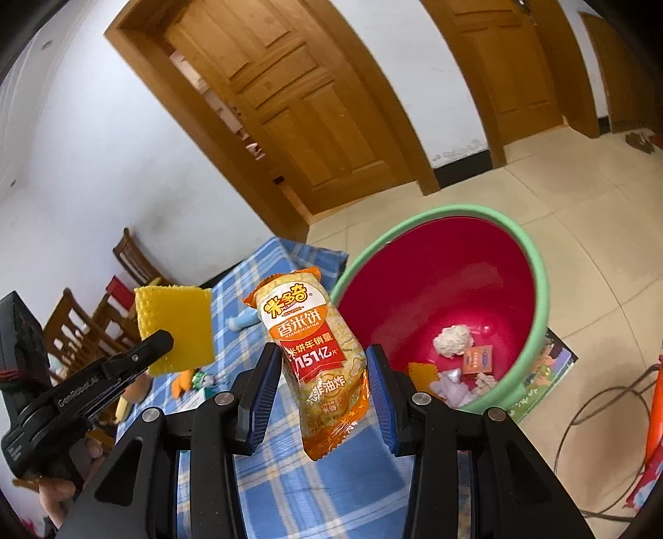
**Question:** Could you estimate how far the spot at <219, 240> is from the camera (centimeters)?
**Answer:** 160.0 cm.

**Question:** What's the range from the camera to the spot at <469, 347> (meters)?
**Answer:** It's 0.357 m away.

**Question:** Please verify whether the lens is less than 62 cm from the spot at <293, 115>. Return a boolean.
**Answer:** false

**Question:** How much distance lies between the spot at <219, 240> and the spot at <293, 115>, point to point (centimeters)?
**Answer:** The distance is about 93.8 cm.

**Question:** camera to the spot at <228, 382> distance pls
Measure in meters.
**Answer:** The spot at <228, 382> sits about 0.278 m away.

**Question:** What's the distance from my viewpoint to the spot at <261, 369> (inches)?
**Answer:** That's 3.6 in.

